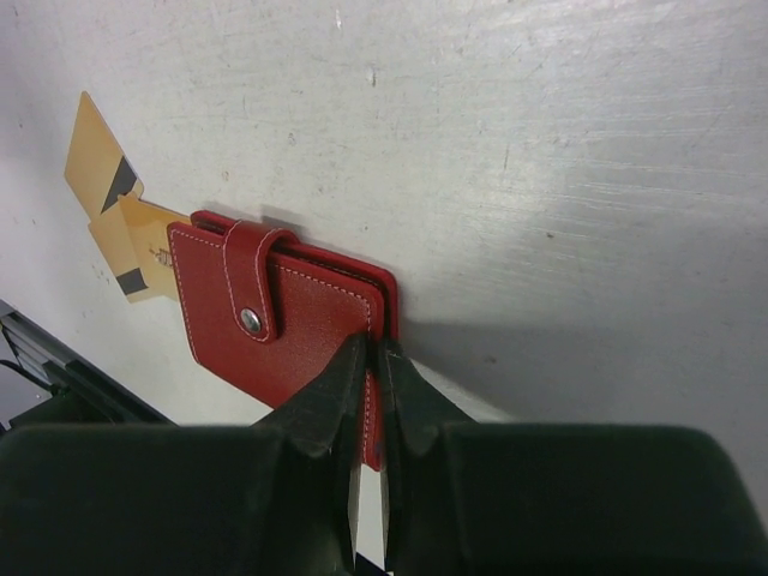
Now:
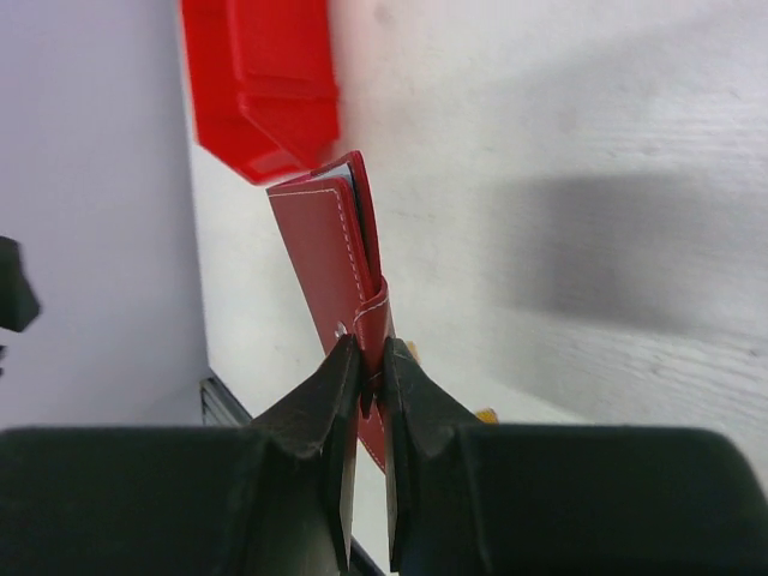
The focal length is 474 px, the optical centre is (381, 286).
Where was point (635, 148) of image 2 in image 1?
out of view
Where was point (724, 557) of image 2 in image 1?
on the gripper
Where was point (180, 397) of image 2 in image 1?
out of view
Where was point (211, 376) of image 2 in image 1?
[12, 311]
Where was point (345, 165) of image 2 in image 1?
moved
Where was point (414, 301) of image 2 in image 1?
[59, 18]
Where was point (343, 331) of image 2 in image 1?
moved
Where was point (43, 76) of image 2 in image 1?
out of view
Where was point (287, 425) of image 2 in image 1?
on the gripper
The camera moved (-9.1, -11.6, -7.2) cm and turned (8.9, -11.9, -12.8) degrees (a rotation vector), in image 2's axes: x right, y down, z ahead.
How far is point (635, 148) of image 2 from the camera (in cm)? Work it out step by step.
Same point in image 1: out of view, so can't triangulate
Estimated depth ≈ 18.7 cm
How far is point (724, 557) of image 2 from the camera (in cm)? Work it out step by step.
Same point in image 1: it moves with the camera, so can't triangulate
Estimated depth ≈ 2.8 cm
